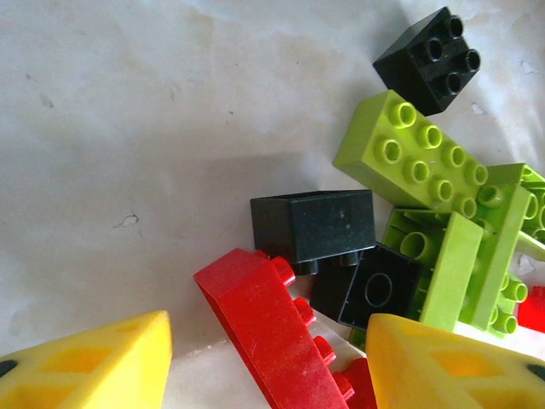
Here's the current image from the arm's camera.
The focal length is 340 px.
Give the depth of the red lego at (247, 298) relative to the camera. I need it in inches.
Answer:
3.7 inches
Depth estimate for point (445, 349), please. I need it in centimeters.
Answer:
7.0 centimeters
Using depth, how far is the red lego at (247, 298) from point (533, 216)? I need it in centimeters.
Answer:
15.3 centimeters
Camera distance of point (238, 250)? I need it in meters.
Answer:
0.120 meters
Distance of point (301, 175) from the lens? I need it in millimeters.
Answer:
134 millimeters
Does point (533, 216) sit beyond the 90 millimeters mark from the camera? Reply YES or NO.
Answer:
YES
